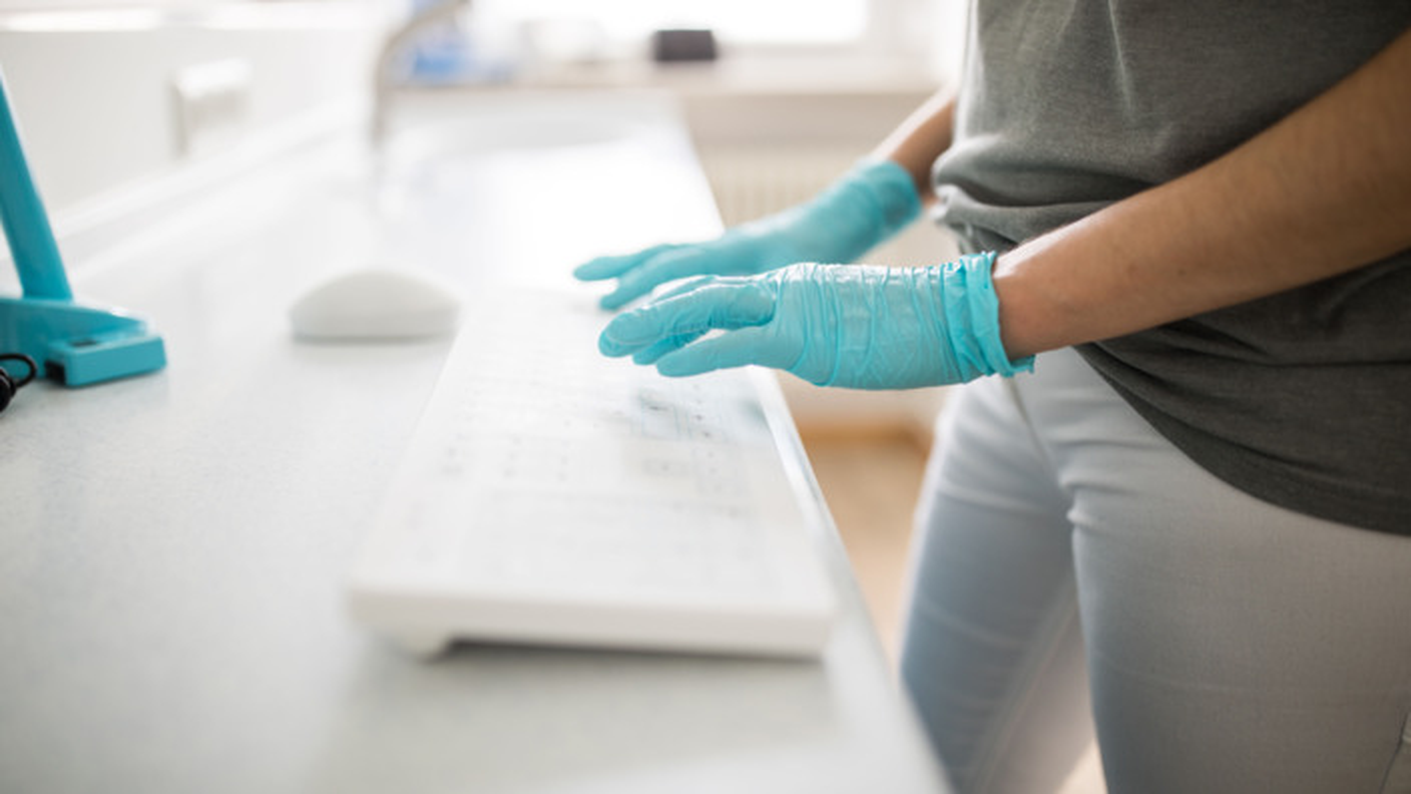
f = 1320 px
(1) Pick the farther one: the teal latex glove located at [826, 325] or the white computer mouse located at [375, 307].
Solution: The white computer mouse.
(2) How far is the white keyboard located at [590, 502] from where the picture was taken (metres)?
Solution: ~0.525 metres.
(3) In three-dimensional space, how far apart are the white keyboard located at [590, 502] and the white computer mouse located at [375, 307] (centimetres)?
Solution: ~31.5 centimetres.
